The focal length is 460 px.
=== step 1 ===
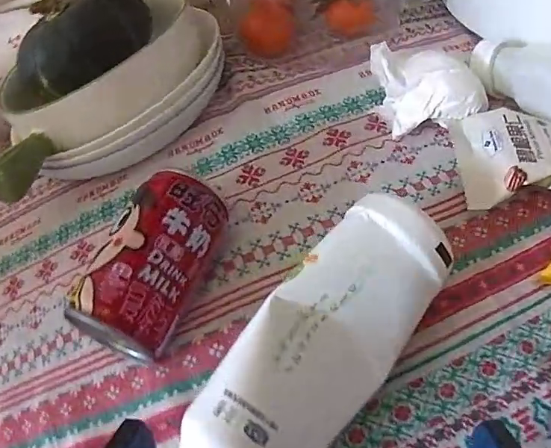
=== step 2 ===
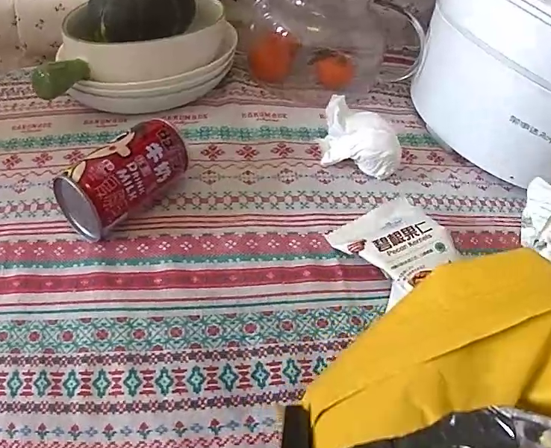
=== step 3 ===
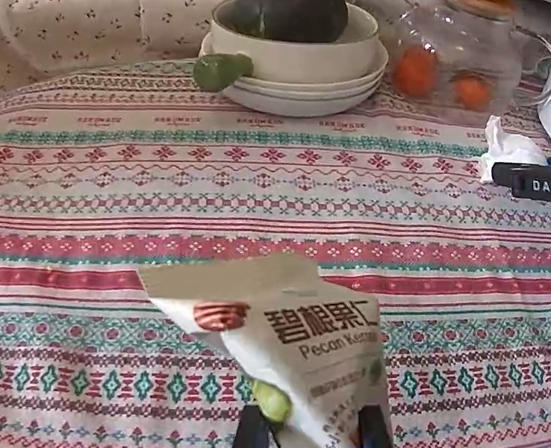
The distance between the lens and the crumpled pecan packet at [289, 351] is 10.9 cm.
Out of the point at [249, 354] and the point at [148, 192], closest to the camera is the point at [249, 354].
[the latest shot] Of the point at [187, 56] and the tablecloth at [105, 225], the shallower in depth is the tablecloth at [105, 225].
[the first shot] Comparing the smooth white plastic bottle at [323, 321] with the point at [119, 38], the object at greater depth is the point at [119, 38].
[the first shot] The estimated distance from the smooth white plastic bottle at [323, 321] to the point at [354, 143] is 13.8 cm.
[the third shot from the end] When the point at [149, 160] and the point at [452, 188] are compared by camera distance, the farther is the point at [149, 160].
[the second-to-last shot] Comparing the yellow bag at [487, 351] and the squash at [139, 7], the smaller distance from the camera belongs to the yellow bag.
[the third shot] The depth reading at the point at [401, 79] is 43.2 cm.
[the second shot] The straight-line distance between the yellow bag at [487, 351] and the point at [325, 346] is 17.1 cm.
